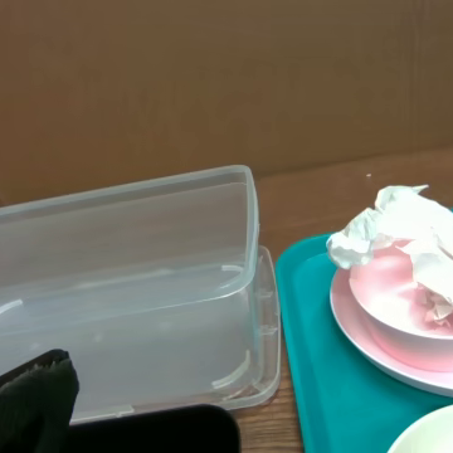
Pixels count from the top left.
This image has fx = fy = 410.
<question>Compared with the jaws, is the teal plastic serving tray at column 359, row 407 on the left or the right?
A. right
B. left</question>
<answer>A</answer>
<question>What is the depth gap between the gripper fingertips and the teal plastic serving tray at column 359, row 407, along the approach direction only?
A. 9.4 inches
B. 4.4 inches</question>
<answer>B</answer>
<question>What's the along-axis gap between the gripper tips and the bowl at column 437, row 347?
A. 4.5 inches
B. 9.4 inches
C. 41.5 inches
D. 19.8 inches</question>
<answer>A</answer>
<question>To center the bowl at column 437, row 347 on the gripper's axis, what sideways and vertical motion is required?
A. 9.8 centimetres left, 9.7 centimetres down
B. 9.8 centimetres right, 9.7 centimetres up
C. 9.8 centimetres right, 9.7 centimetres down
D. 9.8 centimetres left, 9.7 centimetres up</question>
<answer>C</answer>
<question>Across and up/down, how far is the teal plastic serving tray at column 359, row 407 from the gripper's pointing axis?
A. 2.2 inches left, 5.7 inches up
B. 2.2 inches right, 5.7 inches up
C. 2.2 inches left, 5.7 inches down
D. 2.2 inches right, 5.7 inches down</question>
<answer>D</answer>
